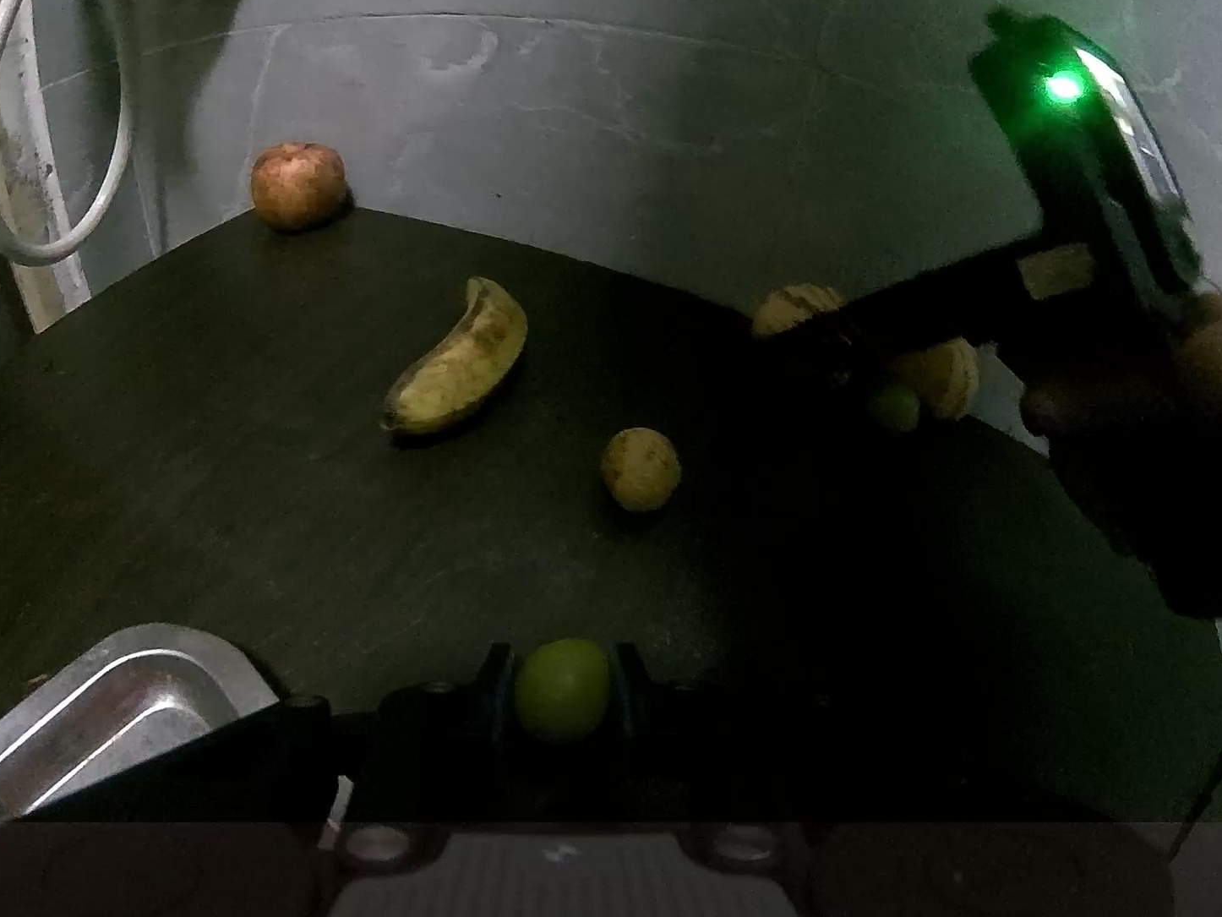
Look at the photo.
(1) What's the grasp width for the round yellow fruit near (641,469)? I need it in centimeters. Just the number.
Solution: 2.7
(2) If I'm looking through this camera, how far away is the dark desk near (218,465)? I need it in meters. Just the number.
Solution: 0.217
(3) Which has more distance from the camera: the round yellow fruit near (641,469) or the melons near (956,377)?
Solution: melons
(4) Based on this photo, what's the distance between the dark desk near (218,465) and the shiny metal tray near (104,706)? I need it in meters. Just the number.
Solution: 0.108
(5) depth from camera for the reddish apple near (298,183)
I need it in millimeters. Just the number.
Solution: 330
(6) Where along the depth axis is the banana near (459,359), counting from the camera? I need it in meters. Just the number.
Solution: 0.224
